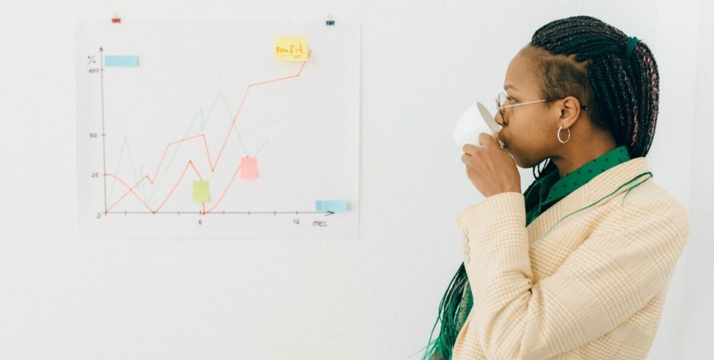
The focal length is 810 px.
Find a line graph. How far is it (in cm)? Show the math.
Position in the image: (224, 135)
Opposite edges: (78, 122), (358, 139)
Apparent size = sqrt((358 - 78)^2 + (139 - 122)^2) = 281 px
Real size ≈ 55.6 cm
Depth = focal length * real size / apparent size = 810 * 55.6 / 281 = 160.3 cm
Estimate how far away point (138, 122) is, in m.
1.605
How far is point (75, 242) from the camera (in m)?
1.630
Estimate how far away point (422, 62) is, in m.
1.605
